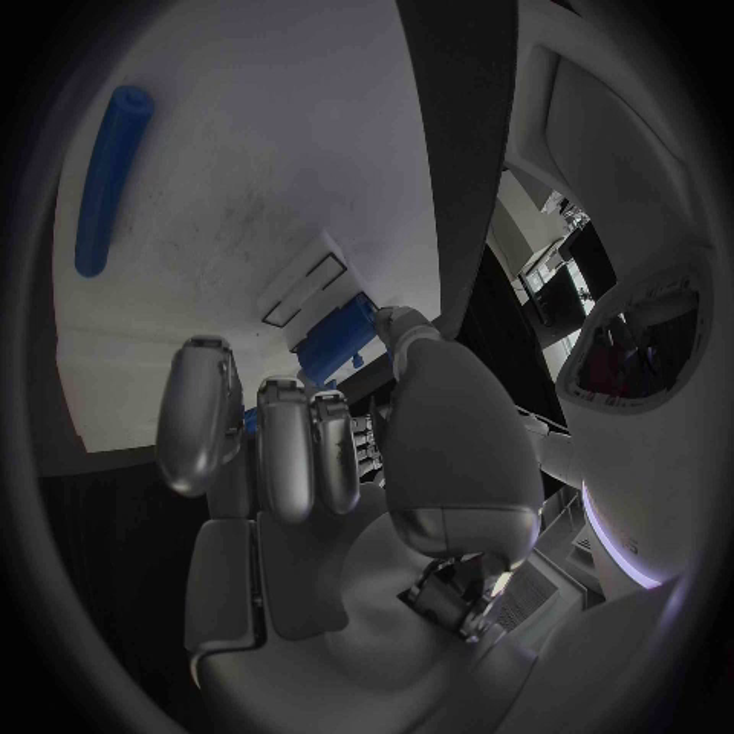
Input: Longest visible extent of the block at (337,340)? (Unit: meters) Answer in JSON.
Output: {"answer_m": 0.059}
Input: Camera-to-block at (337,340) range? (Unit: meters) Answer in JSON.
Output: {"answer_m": 0.133}
